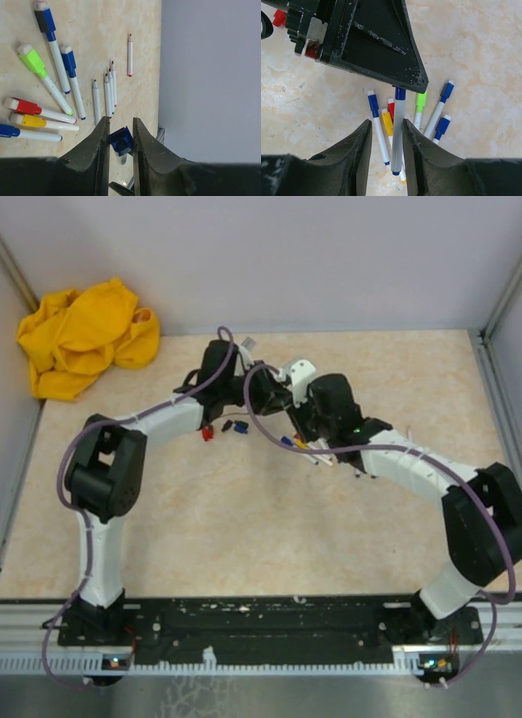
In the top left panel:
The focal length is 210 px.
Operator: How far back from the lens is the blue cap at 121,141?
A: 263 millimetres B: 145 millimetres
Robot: B
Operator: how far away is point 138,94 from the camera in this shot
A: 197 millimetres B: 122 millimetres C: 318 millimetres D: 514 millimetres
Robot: D
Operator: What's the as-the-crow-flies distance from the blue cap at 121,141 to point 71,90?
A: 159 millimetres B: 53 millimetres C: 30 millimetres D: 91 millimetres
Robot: A
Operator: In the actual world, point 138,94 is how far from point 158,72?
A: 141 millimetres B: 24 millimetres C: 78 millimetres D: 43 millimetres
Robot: A
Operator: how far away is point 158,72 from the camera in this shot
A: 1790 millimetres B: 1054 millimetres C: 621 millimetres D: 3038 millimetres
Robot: C
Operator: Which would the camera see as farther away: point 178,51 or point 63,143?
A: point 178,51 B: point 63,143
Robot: A
